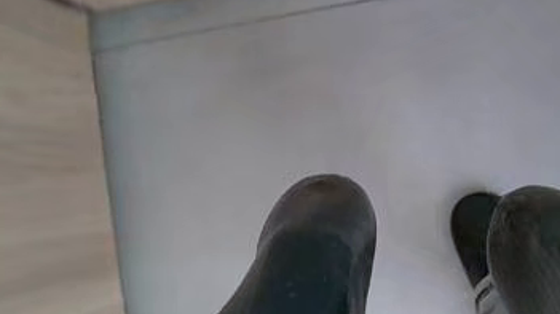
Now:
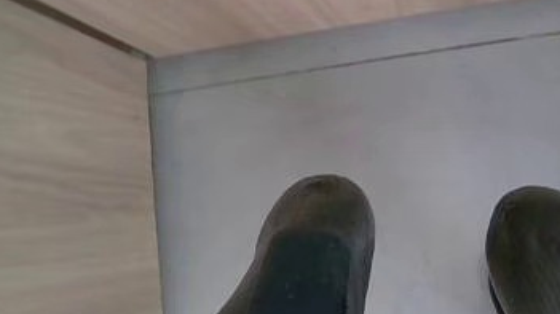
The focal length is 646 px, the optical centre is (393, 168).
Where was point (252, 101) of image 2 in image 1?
[202, 54]
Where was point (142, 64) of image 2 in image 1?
[82, 18]
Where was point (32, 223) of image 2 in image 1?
out of view
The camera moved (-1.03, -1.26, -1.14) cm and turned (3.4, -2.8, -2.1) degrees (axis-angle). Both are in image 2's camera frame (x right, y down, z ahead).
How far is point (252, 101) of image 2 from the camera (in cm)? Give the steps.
In image 1: (202, 54)
Lens distortion: small
Without the rotation = (202, 54) rotated by (-3.4, 2.8, 2.1) degrees = (241, 88)
Parallax in y = 88 - 101 = -13 px
Pixels from centre = 88 - 168 = -80 px
Depth = (focal length · move down - pixels from centre · move ahead) / parallax = (646 · (-1.26) - (-80) · (-1.14)) / (-13) = (-813.96 - 91.2) / (-13) = -905.16 / (-13) = 69.6 cm
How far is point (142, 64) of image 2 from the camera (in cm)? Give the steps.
In image 1: (82, 18)
Lens distortion: small
Without the rotation = (82, 18) rotated by (-3.4, 2.8, 2.1) degrees = (128, 50)
Parallax in x = 128 - 142 = -14 px
Pixels from centre = 128 - 393 = -265 px
Depth = (focal length · move right - pixels from centre · move ahead) / parallax = (646 · (-1.03) - (-265) · (-1.14)) / (-14) = (-665.38 - 302.1) / (-14) = -967.48 / (-14) = 69.1 cm
